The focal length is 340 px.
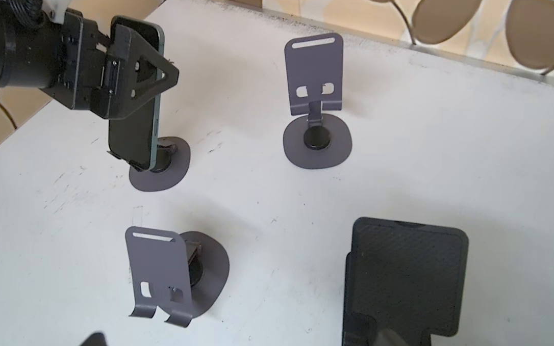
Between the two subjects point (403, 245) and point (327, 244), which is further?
point (327, 244)

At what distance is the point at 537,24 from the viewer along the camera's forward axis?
0.436m

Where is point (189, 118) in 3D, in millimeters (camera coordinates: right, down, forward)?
(-127, -74, 479)

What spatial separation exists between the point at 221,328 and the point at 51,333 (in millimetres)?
180

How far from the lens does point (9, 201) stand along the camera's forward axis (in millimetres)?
435

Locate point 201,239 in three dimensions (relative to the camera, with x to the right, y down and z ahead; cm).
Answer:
(-8.5, 6.8, 37.7)

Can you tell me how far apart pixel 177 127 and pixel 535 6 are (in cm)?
46.0

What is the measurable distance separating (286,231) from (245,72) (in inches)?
10.07

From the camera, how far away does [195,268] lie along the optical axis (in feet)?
1.157

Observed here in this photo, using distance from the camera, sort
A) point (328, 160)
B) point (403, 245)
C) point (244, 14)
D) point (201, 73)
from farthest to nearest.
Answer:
point (244, 14) > point (201, 73) > point (328, 160) > point (403, 245)

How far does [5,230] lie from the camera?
16.16 inches

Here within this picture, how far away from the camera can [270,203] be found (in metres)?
0.395

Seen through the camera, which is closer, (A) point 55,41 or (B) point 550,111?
(A) point 55,41

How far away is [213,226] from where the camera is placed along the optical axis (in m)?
0.385

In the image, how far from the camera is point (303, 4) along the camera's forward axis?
0.581 m

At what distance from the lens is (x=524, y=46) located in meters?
0.461

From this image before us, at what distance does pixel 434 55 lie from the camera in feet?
1.669

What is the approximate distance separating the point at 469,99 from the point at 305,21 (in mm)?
286

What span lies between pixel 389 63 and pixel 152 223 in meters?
0.374

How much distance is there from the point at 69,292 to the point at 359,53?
1.559 ft

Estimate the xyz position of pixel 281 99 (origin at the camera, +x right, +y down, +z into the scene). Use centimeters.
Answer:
(0.4, -9.8, 48.0)

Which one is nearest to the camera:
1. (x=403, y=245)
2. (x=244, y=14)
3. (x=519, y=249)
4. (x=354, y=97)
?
(x=403, y=245)

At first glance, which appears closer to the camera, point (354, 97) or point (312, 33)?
point (354, 97)
